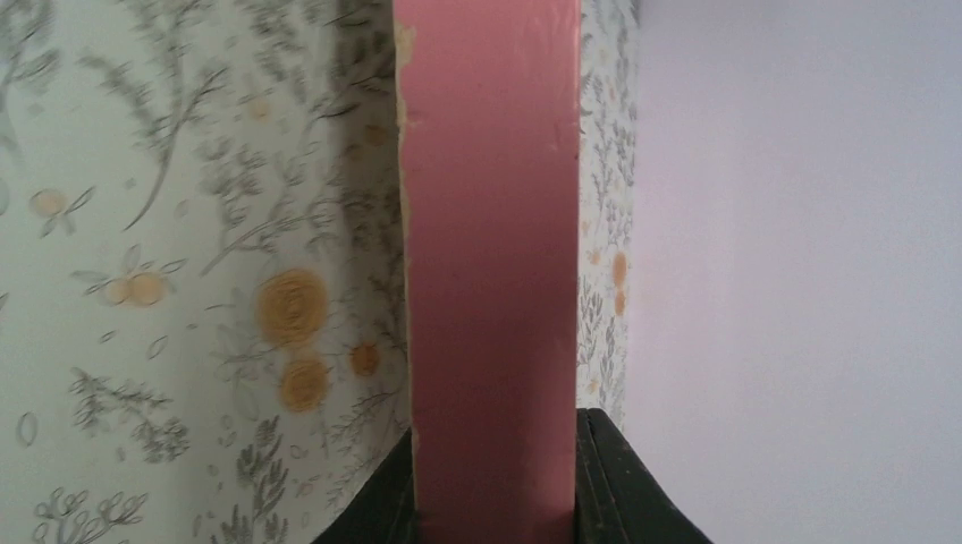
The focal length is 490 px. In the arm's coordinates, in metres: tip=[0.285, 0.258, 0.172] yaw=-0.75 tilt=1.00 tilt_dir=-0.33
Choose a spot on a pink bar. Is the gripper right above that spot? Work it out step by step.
Pink bar: at (486, 51)
Spot straight below the gripper: (158, 342)
Offset right in the image ≈ -0.019 m, ignoring height (the point only appears right of the landing spot because of the viewpoint)
Offset up in the image ≈ 0.067 m
Image right, in the arm's axes = (cos(yaw), sin(yaw)) = (cos(-0.75), sin(-0.75)) = (0.732, -0.682)
Image up, in the arm's axes = (-sin(yaw), cos(yaw)) = (0.682, 0.732)
Move = offset right × image right + offset up × image up = -0.019 × (0.732, -0.682) + 0.067 × (0.682, 0.732) = (0.032, 0.062) m
Target = tip + move = (0.285, 0.258) + (0.032, 0.062) = (0.317, 0.320) m
Length of the move = √(0.032² + 0.062²) = 0.070 m
Lined up (within 0.02 m)? 0.070 ≥ 0.02, so no
